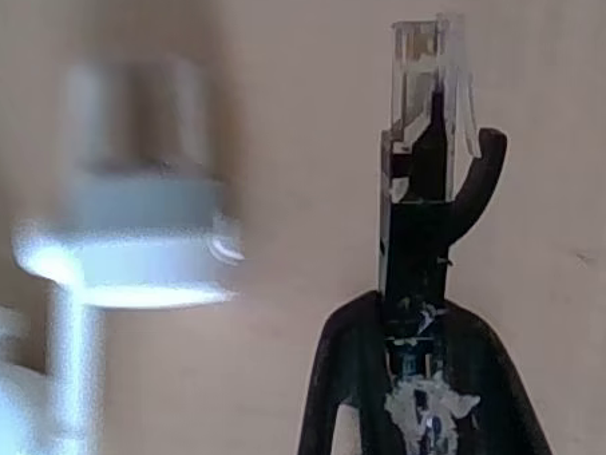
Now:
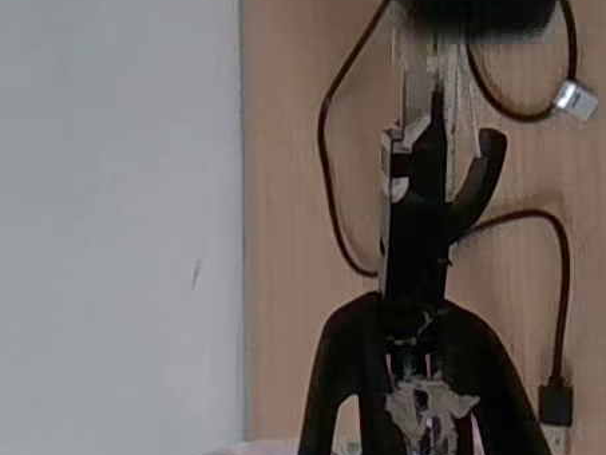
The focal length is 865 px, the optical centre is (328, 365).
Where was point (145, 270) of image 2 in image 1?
out of view
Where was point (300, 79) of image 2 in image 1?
out of view
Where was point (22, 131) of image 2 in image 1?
out of view
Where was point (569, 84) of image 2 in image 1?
out of view
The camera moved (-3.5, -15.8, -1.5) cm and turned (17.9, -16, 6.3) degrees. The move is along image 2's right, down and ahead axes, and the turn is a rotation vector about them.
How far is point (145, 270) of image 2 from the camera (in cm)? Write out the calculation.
Match in image 1: out of view, so can't triangulate
Depth by eye ≈ 50.1 cm
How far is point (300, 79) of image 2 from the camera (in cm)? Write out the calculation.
Match in image 1: out of view, so can't triangulate
Depth by eye ≈ 52.9 cm
